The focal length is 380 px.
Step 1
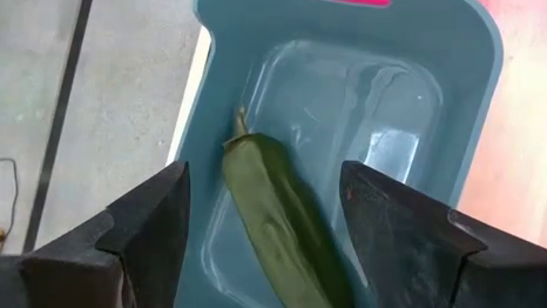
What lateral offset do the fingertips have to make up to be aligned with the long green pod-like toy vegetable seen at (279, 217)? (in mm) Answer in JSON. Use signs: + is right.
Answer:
{"right_mm": 17}
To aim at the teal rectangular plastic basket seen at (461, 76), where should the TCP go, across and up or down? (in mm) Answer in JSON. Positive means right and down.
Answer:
{"right_mm": 98, "down_mm": -12}
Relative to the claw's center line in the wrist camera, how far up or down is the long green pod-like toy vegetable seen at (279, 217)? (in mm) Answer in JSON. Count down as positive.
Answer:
{"down_mm": 69}
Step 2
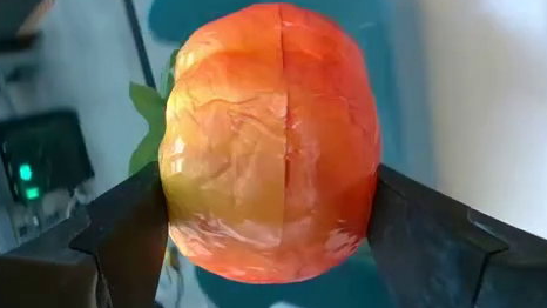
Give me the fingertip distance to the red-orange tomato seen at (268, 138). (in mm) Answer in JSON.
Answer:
{"estimate_mm": 30}
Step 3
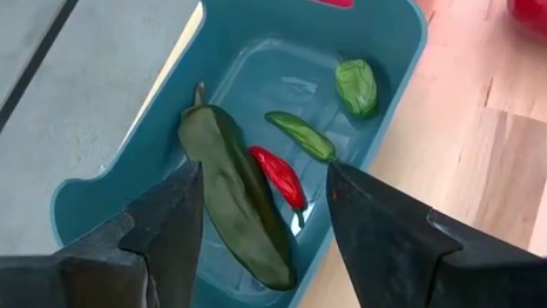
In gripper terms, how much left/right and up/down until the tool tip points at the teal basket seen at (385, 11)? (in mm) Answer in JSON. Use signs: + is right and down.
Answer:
{"right_mm": 74, "down_mm": -38}
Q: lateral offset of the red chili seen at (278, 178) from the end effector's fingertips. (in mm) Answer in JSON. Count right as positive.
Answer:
{"right_mm": 21}
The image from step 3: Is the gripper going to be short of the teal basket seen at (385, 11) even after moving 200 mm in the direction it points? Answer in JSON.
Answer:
{"estimate": false}
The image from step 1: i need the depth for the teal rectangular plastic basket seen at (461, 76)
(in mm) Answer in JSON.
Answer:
{"estimate_mm": 177}
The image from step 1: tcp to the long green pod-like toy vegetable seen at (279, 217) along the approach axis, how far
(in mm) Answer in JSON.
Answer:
{"estimate_mm": 82}
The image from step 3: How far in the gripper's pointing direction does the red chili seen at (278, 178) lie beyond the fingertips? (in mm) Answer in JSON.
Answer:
{"estimate_mm": 120}
